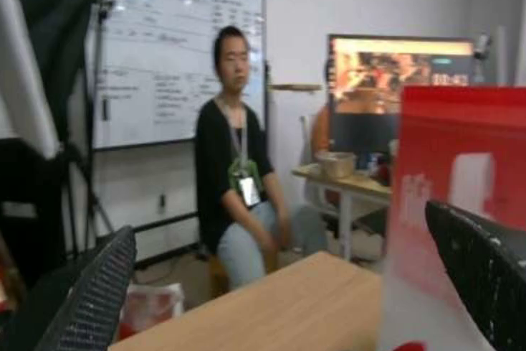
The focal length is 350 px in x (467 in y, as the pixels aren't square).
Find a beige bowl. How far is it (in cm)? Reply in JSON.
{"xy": [336, 163], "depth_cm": 152.1}
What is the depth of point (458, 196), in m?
0.300
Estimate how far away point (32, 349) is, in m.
0.072
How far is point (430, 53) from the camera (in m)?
1.417
